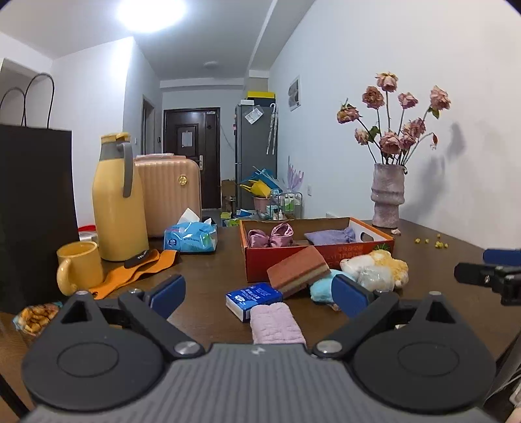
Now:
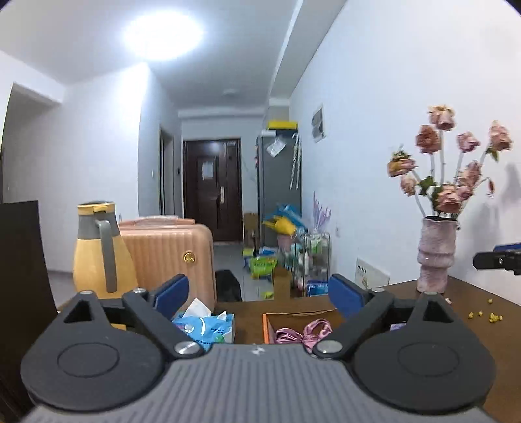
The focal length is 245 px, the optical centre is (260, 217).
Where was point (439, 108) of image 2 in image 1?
[384, 74]
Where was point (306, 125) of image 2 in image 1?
[283, 95]
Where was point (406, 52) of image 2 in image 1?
[373, 31]
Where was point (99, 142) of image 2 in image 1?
[85, 111]
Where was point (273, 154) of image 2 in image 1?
[251, 121]
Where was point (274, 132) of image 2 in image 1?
[252, 101]
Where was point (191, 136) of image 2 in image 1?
[171, 106]
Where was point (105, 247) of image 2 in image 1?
[127, 162]
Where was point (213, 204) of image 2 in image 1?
hidden
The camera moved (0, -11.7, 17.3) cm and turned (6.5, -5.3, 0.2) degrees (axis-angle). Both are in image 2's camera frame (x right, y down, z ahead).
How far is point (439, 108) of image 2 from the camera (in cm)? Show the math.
Same point in image 1: (384, 74)
Lens distortion: too large to triangulate
Estimated depth ~ 45.8 cm
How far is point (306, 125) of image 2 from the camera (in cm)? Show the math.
Same point in image 1: (283, 95)
Lens distortion: too large to triangulate
Estimated depth ~ 273.5 cm
